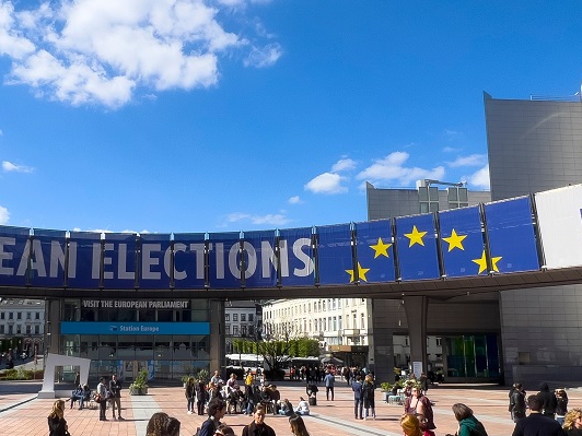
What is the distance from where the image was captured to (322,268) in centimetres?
4744

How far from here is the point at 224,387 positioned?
30.4m

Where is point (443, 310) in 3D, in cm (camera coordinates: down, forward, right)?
(737, 6181, 1175)

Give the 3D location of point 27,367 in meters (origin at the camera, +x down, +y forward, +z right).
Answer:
(12.50, 58.86, -21.76)

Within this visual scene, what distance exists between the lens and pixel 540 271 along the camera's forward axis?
40023 millimetres

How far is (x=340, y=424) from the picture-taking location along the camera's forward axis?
25446 mm

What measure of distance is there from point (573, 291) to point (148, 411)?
1526 inches

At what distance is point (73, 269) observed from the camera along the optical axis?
47310 millimetres

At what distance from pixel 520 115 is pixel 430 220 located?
2020 cm

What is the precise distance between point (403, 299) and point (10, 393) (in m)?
26.0

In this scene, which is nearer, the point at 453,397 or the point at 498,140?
the point at 453,397

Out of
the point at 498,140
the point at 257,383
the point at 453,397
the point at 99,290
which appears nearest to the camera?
the point at 257,383

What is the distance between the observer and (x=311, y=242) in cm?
4786

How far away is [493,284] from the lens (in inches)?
1758

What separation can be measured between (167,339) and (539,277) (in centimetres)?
2449

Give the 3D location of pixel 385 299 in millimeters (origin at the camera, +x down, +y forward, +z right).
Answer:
(6250, 58594, 6943)

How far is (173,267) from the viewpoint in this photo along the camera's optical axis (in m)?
49.2

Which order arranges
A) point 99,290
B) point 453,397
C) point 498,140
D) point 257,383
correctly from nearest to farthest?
1. point 257,383
2. point 453,397
3. point 99,290
4. point 498,140

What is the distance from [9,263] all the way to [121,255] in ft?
24.4

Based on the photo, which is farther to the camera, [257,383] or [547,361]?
[547,361]

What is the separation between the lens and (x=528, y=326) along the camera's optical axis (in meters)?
56.8

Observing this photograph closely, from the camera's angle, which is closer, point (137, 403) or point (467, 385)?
point (137, 403)

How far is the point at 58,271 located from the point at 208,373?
1275 centimetres
